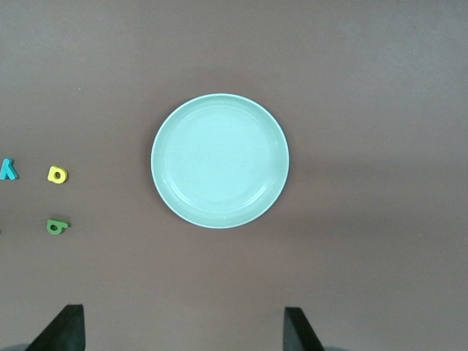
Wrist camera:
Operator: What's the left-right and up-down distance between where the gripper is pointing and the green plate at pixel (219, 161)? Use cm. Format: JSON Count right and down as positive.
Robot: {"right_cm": 3.0, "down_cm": -6.4}
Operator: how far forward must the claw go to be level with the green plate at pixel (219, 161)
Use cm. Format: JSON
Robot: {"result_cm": 35.6}
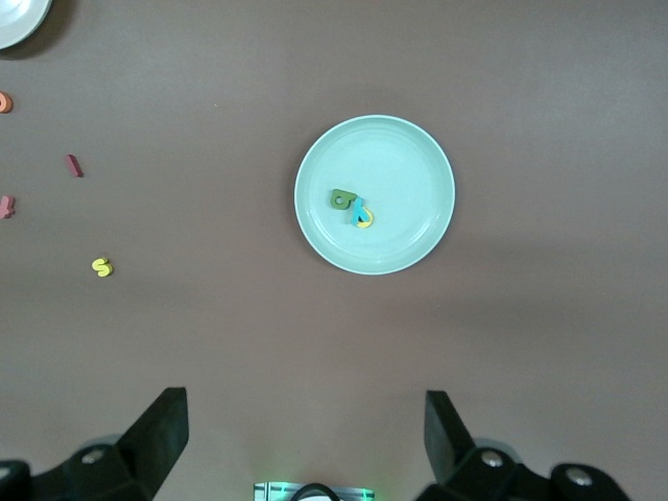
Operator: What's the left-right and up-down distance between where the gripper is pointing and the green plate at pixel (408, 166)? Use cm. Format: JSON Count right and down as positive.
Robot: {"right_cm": 10.5, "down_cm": -12.7}
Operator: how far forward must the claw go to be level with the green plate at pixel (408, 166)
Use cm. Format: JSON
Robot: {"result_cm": 36.1}
